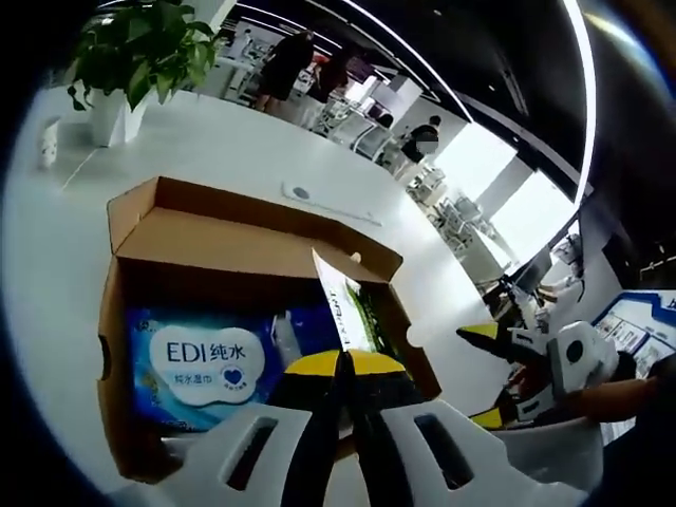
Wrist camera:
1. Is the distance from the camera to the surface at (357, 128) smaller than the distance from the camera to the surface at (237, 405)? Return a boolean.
false
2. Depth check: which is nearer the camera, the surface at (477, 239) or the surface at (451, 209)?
surface at (477, 239)
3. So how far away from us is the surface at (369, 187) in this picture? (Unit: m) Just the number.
0.79
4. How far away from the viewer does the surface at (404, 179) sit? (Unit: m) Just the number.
3.88
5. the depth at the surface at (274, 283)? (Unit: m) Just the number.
0.19
